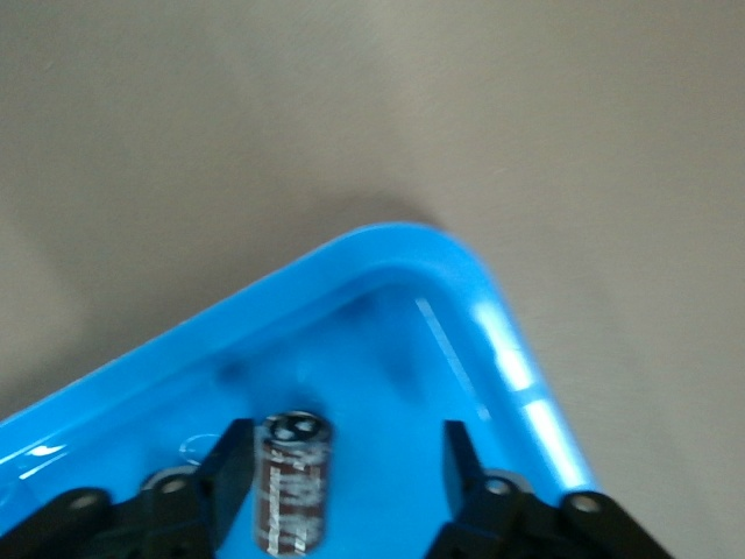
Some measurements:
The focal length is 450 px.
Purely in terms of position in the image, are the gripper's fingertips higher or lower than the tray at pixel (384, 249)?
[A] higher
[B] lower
[B] lower
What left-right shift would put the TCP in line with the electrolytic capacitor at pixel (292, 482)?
Left: 1.8 centimetres.
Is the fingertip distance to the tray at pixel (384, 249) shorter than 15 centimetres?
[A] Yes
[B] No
[A] Yes
